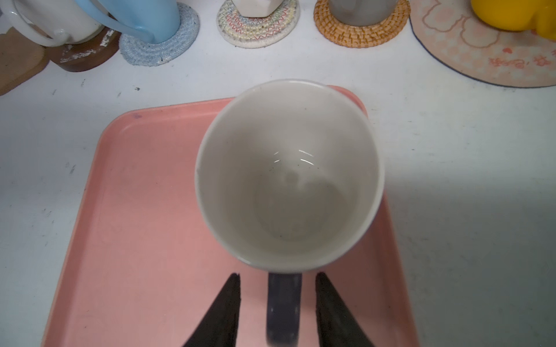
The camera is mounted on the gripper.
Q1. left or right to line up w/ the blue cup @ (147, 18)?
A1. Left, as far as I can tell.

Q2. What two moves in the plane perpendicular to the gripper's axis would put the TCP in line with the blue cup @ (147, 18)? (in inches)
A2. Go 5.6 in to the left and 5.2 in up.

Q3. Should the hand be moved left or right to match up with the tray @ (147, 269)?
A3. The tray @ (147, 269)? left.

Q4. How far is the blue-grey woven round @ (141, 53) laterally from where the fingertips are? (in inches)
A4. Roughly 6.7 in to the left.

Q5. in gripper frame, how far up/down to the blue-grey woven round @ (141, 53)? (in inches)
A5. It's 4.0 in up in the gripper's frame.

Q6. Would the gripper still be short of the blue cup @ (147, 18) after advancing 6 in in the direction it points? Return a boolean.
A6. True

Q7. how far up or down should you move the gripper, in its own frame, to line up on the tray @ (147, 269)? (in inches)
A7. For the arm to point straight at the tray @ (147, 269), its up/down shift in the gripper frame is 2.3 in down.

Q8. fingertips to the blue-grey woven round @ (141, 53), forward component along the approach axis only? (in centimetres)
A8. 22.7 cm ahead.

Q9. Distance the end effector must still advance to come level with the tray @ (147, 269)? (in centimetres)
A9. That'd be 5.3 cm.

